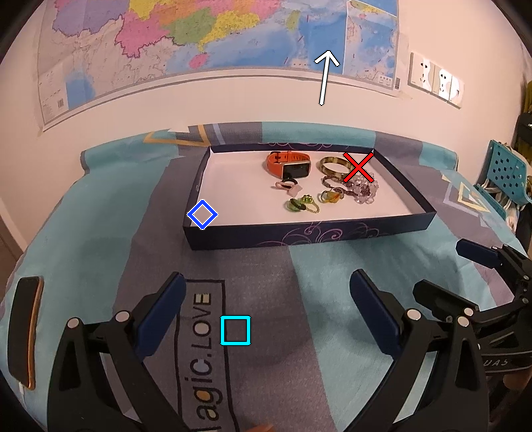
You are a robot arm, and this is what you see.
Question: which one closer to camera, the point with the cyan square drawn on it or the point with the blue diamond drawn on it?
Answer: the point with the cyan square drawn on it

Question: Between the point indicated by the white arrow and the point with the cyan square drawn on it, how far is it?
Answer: approximately 45.1cm

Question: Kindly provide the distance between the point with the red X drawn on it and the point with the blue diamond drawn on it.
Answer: approximately 27.3cm

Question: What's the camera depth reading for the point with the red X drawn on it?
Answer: approximately 33.1cm

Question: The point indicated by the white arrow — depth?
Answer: approximately 28.8cm

